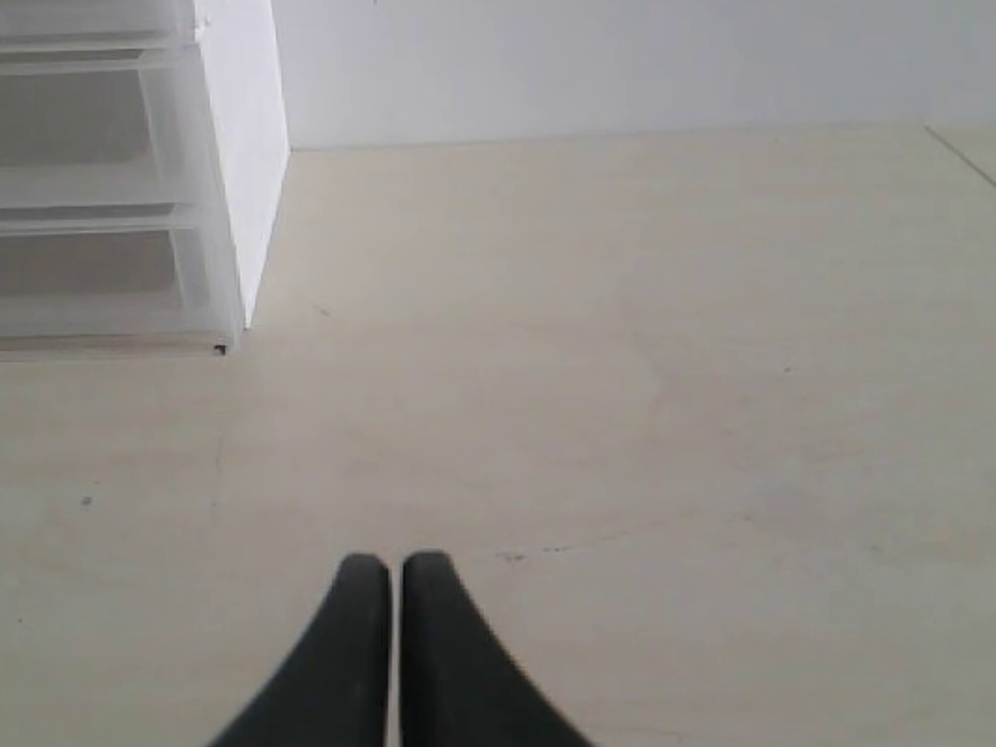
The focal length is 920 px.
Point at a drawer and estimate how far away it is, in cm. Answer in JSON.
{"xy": [6, 136], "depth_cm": 41.4}
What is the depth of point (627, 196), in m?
0.606
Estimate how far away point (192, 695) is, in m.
0.309
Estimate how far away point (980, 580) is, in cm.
33.7
